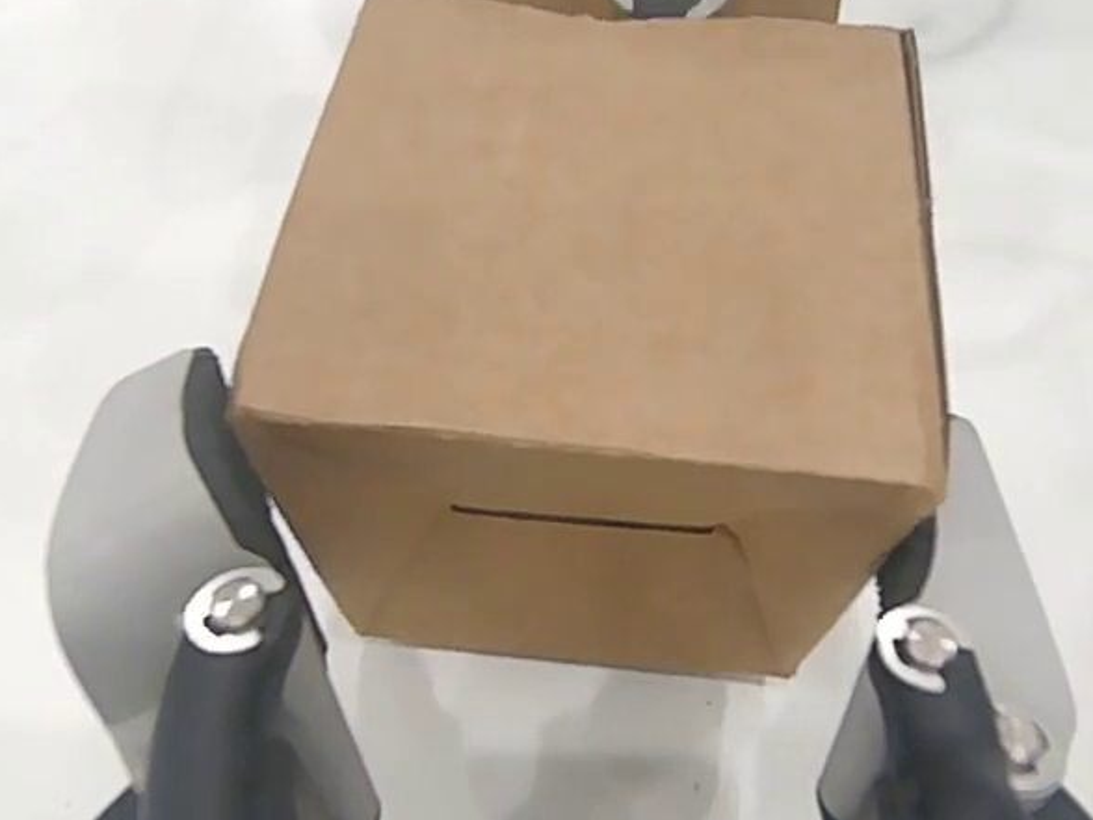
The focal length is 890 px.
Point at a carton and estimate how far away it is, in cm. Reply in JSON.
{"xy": [601, 263], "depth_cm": 10.7}
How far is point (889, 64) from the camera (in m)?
0.134
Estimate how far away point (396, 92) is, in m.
0.123
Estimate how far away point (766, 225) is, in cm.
11.3
